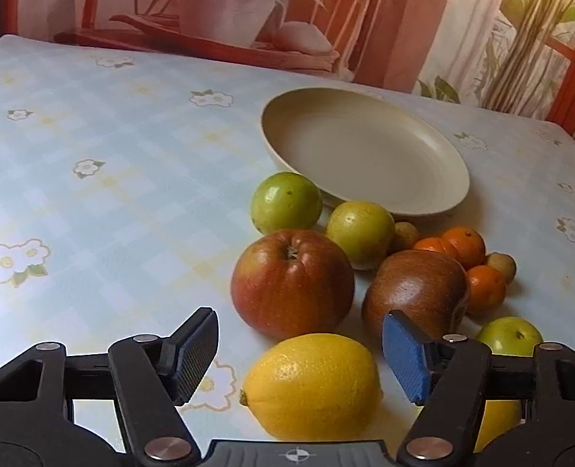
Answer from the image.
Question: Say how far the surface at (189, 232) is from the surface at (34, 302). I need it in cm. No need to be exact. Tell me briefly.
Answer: The 3D distance between the surface at (189, 232) and the surface at (34, 302) comes to 11 cm.

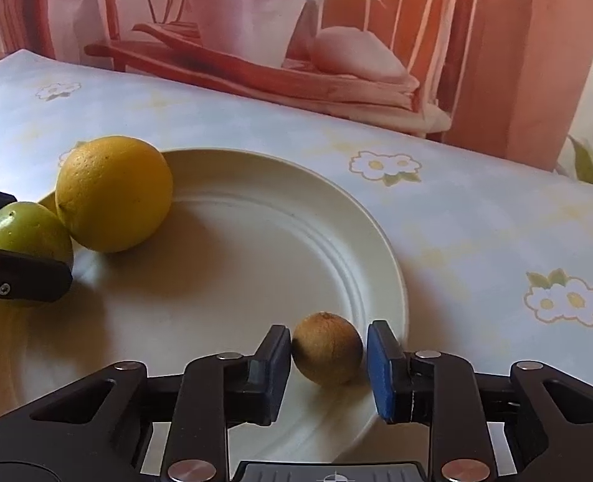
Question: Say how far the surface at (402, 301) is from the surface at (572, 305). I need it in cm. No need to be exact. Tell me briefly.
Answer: The 3D distance between the surface at (402, 301) and the surface at (572, 305) comes to 11 cm.

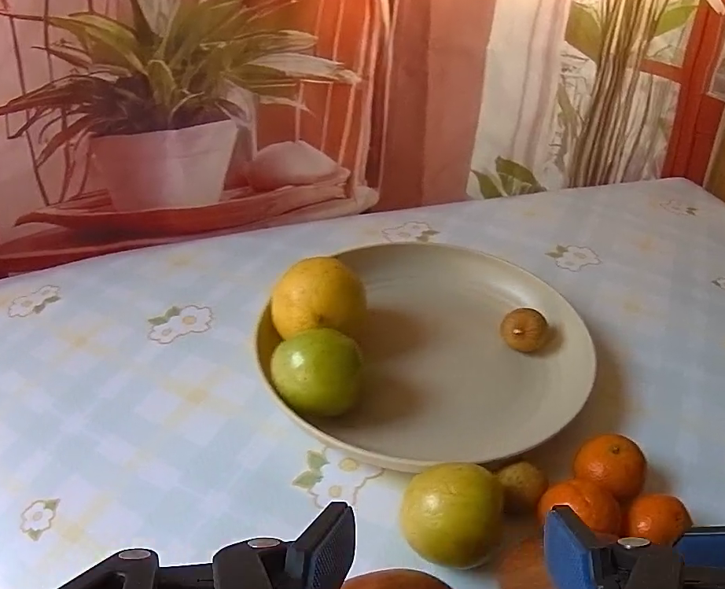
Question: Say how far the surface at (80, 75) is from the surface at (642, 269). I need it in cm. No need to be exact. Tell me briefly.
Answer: The 3D distance between the surface at (80, 75) and the surface at (642, 269) comes to 48 cm.

